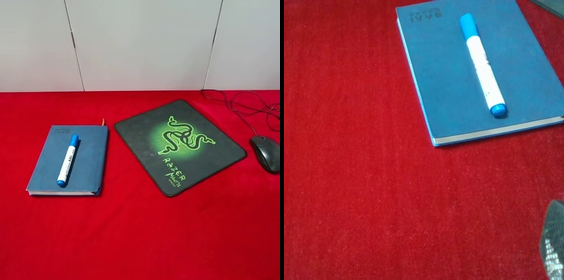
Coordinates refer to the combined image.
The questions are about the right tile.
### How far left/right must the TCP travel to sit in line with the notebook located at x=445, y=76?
right by 7.7 cm

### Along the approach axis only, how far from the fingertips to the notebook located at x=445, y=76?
30.8 cm

